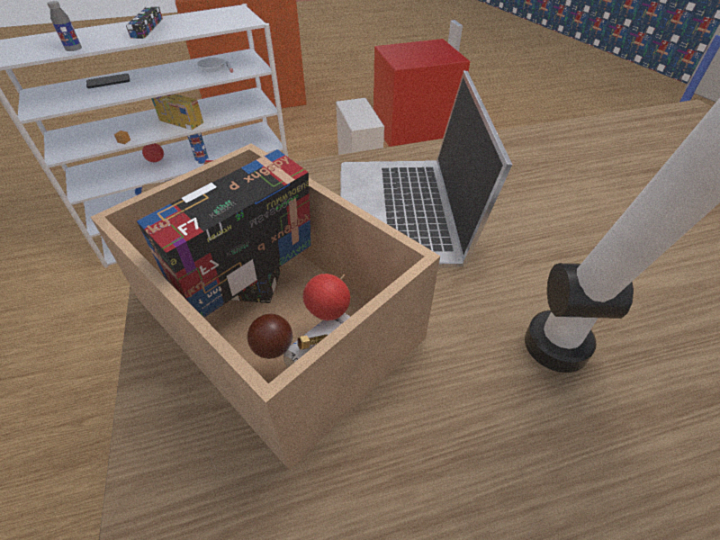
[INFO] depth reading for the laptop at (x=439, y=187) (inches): 35
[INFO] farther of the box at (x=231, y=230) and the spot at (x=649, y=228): box at (x=231, y=230)
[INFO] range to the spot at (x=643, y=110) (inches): 45
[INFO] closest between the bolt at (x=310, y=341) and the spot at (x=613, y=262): spot at (x=613, y=262)
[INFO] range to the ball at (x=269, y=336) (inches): 20
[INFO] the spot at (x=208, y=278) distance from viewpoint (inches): 21
